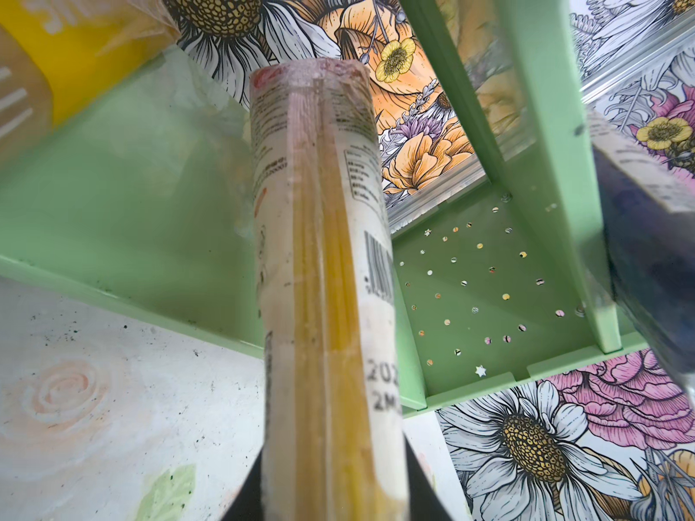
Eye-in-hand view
Depth-wise, of point [506, 453] and point [583, 146], the nearer is point [583, 146].
In this photo, of point [238, 53] and point [120, 340], the more distant one is point [238, 53].
Along the camera's viewing axis, point [345, 39] is 15.3 inches out.
The depth of point [444, 453] is 21.5 inches.
From the lens, point [573, 168] is about 3.5 inches away.
The direct distance between point [238, 53] and point [506, 453] works out to 30.0 inches.
